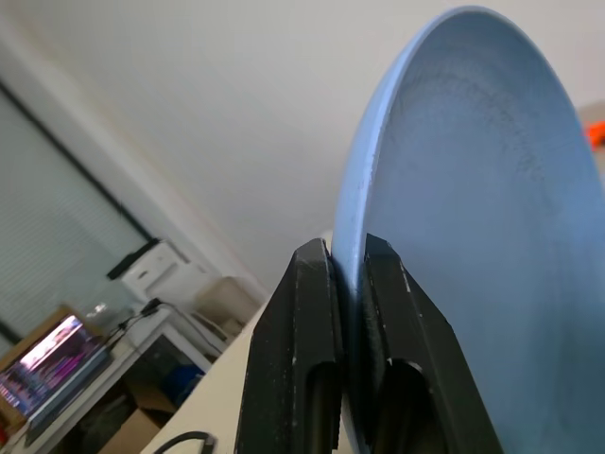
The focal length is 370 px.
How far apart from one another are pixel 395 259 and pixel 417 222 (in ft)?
0.179

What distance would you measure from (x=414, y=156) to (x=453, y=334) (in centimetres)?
7.7

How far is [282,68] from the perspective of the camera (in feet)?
2.708

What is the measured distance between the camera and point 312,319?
0.210 ft

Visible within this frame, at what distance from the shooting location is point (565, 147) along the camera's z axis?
0.185 meters

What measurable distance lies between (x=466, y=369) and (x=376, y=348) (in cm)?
1.5

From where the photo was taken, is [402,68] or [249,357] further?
[402,68]

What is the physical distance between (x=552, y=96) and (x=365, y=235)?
0.156 metres

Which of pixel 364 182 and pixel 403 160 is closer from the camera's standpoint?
pixel 364 182

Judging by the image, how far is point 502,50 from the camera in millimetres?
146

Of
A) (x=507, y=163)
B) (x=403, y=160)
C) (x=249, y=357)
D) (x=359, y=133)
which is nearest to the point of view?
(x=249, y=357)

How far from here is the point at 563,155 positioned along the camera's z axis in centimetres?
18.7

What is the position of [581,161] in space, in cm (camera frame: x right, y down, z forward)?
(14.5, -3.3, 18.8)

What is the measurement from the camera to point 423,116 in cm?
13.0

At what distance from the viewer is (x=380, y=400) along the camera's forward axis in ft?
0.202

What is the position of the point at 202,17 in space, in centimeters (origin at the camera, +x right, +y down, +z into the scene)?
(-21.6, -47.7, 84.4)

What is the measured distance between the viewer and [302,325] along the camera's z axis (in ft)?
0.206

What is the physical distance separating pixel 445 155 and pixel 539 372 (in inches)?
4.13

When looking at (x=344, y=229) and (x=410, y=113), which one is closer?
(x=344, y=229)

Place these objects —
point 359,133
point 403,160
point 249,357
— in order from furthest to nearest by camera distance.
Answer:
point 403,160 → point 359,133 → point 249,357

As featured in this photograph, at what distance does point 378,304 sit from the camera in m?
0.067

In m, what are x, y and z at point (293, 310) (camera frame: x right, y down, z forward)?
(-0.001, 0.015, 0.066)
